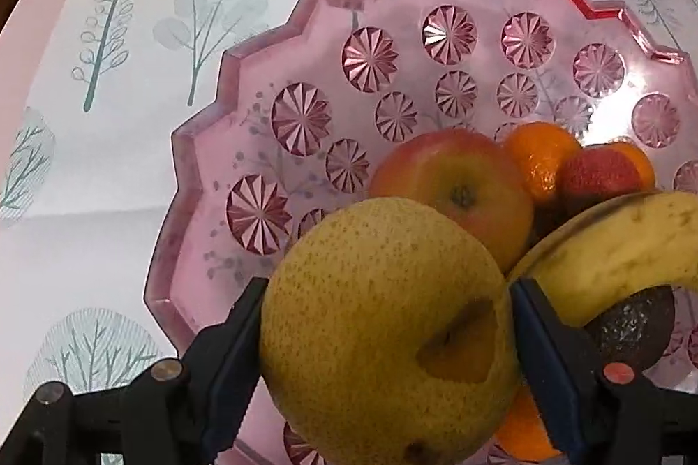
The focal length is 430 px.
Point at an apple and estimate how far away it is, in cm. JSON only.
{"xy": [458, 172], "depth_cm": 15.0}
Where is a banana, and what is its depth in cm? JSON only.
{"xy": [640, 241], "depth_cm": 12.1}
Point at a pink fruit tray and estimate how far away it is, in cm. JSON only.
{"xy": [473, 42], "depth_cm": 20.5}
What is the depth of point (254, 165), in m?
0.15
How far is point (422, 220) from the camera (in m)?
0.10
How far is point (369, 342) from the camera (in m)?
0.08
